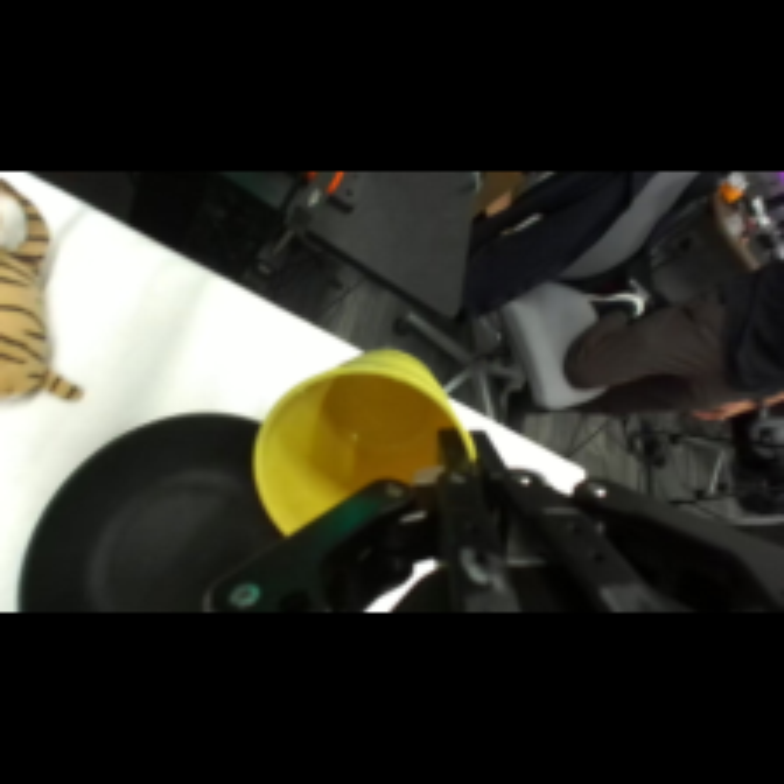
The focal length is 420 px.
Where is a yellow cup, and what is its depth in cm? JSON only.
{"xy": [379, 414], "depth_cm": 21.0}
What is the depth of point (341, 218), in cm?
44.2
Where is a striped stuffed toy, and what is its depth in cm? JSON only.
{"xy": [22, 229], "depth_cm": 27.2}
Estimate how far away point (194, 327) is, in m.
0.32
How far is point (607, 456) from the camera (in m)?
2.70
